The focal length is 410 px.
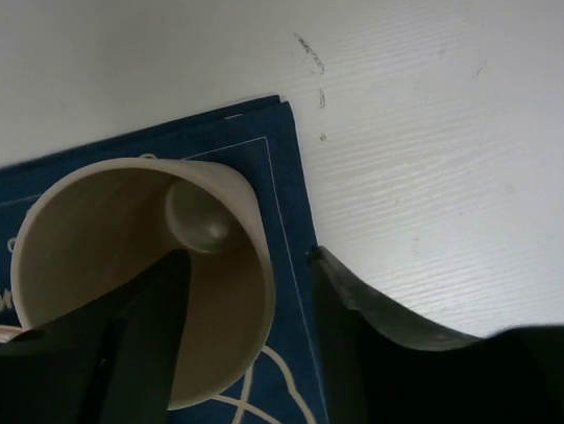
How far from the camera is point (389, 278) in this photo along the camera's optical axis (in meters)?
0.27

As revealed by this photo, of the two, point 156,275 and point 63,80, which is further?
point 63,80

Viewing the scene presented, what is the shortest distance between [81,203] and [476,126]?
0.22m

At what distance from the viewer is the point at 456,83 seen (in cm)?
24.3

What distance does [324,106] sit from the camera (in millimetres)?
246

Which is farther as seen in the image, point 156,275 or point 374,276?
point 374,276

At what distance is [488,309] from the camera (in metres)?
0.27

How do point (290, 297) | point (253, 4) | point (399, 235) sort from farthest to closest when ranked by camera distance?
point (399, 235), point (253, 4), point (290, 297)

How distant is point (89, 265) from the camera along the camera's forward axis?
0.16 meters

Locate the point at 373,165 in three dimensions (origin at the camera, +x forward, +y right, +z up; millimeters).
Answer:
(253, 56, 28)

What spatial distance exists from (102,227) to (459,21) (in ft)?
0.73

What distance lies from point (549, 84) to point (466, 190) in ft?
0.25

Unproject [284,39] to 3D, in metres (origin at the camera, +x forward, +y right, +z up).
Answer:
(0.238, 0.001, 0.101)

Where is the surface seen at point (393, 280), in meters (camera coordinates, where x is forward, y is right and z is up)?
(0.268, 0.071, -0.044)

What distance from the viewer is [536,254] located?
0.867 feet

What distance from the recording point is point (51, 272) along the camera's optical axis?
139 mm

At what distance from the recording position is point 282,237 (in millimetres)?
259

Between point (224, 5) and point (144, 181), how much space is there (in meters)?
0.12

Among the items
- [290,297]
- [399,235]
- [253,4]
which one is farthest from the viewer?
[399,235]

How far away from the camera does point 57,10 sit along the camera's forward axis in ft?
0.77

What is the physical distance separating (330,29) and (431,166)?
101 mm

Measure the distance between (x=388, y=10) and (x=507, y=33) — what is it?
70 millimetres
